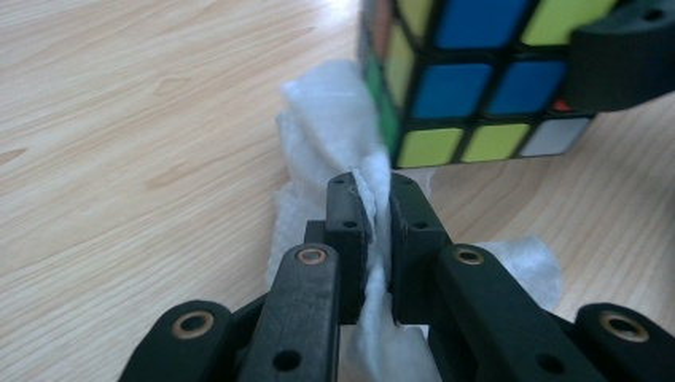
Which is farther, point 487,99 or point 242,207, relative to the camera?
point 242,207

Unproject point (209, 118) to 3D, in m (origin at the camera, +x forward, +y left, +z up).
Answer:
(0.181, 0.067, 0.038)

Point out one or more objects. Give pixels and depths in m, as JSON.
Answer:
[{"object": "crumpled white wipe", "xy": [330, 129], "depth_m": 0.106}]

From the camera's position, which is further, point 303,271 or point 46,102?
point 46,102

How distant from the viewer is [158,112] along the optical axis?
18.0cm

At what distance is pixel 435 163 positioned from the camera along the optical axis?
0.098 metres

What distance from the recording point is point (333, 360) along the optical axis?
49mm

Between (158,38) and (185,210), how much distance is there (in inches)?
5.16

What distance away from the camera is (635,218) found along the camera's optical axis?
169mm

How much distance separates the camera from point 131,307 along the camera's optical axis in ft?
0.412

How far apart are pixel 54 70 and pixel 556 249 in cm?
27.6

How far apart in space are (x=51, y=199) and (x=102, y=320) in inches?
2.47

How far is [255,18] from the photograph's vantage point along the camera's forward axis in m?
0.237

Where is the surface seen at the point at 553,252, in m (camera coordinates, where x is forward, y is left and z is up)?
(0.154, -0.097, -0.027)

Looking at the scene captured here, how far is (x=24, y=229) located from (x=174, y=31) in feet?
0.481

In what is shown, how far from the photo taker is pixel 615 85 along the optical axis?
72 mm

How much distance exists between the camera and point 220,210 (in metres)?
0.151

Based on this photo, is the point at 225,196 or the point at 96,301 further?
the point at 225,196
